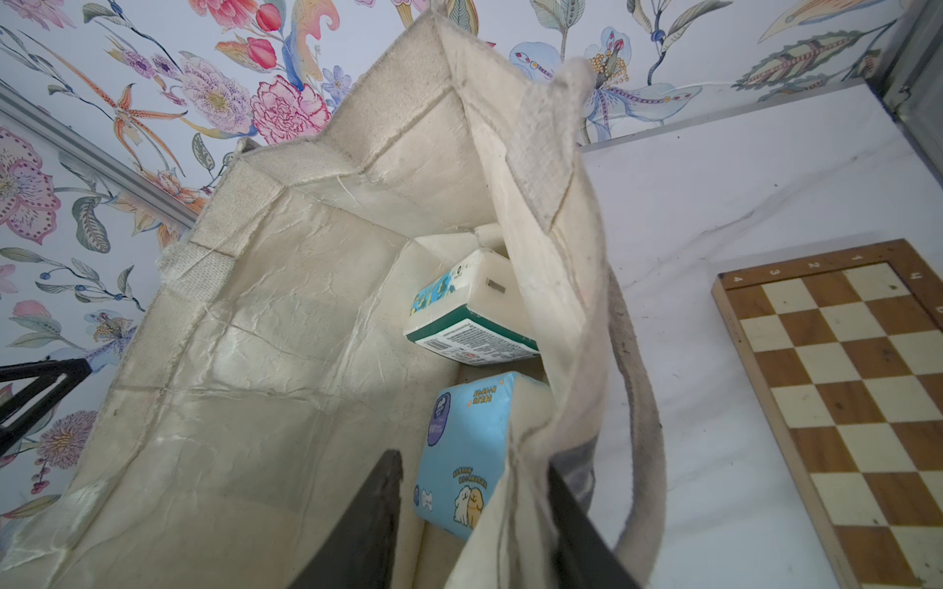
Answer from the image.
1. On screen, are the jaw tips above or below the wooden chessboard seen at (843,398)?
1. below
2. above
1
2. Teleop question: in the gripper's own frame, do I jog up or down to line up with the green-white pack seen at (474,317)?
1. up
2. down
2
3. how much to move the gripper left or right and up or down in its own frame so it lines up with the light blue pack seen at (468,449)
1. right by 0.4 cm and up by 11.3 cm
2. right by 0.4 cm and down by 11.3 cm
2
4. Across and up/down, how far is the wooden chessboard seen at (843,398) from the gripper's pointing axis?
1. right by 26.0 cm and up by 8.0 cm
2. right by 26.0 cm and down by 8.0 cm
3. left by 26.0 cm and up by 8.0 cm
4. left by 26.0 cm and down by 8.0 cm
2
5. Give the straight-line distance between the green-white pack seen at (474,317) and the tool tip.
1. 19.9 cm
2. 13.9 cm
2
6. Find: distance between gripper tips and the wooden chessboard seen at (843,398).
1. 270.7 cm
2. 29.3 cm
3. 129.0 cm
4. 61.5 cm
2
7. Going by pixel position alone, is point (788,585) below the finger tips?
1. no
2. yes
2
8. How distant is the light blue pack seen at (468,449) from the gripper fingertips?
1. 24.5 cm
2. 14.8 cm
2
